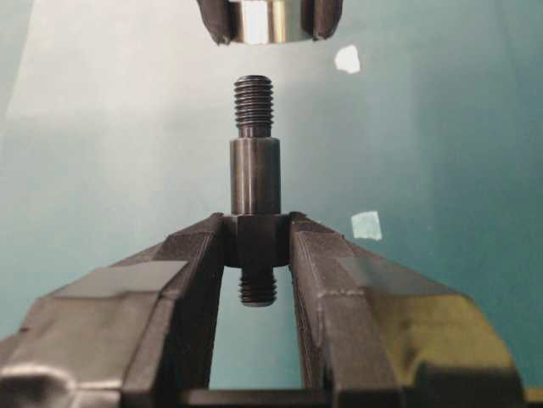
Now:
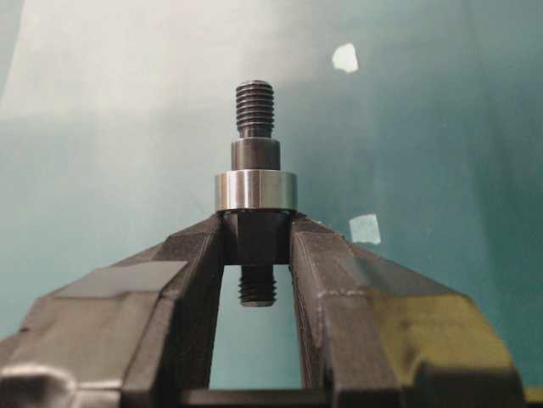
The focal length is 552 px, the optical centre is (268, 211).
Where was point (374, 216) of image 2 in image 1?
[375, 213]
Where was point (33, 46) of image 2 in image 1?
[41, 47]
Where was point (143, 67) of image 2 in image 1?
[149, 68]
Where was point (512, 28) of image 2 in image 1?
[513, 29]
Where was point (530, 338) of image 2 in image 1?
[528, 336]
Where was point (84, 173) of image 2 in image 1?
[90, 172]
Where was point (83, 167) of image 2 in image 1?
[89, 166]
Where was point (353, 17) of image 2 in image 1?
[355, 18]
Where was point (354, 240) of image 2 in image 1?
[355, 236]
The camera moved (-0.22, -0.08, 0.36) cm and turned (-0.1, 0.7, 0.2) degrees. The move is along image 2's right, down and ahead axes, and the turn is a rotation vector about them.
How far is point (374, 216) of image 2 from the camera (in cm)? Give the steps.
Same point in image 1: (375, 213)
Lens distortion: small
With the camera's turn undone = (375, 213) rotated by (0.1, -0.7, -0.2) degrees = (368, 212)
Shift in x = 368 − 374 = -6 px, too small to triangulate
Depth by eye ≈ 23.1 cm
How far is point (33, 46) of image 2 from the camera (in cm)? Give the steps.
Same point in image 1: (41, 47)
Lens distortion: small
With the camera's turn undone = (41, 47) rotated by (0.1, -0.7, -0.2) degrees = (32, 46)
Shift in x = 32 − 33 = -1 px, too small to triangulate
Depth by eye ≈ 29.4 cm
